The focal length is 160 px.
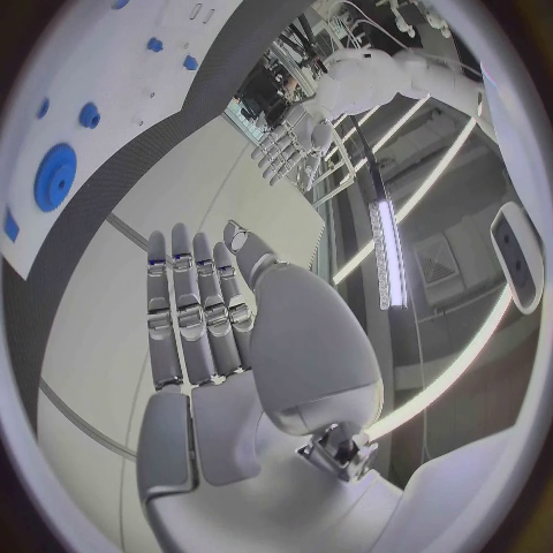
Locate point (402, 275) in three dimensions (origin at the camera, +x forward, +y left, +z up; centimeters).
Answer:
(45.2, -48.8, 0.2)

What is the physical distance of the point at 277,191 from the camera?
3.945 feet

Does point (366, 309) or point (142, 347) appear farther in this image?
point (366, 309)

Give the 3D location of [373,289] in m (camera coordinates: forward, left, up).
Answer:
(2.053, -1.567, -0.161)

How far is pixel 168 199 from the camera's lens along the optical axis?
0.99m

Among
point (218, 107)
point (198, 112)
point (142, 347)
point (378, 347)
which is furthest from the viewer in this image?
point (378, 347)

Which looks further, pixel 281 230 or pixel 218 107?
pixel 281 230

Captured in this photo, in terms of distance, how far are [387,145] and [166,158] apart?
419.8cm

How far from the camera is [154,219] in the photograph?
972 mm

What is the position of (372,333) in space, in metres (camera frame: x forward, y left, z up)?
(1.930, -1.493, -0.669)

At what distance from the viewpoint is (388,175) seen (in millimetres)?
2507

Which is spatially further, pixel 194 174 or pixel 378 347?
pixel 378 347

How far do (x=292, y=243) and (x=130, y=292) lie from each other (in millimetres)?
1340

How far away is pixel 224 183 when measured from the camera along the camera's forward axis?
1.12 m

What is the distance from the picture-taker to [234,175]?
1.14 metres

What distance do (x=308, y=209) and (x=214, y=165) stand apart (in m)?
0.85

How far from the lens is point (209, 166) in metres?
1.07

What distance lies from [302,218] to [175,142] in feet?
3.66

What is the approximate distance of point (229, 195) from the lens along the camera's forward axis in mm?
1148

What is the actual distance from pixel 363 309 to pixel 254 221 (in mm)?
1964

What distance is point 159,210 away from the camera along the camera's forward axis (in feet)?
3.21

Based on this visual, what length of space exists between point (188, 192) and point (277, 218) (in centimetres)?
73.3

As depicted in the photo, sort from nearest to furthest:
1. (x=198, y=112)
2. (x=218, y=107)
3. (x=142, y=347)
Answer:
(x=198, y=112) < (x=218, y=107) < (x=142, y=347)
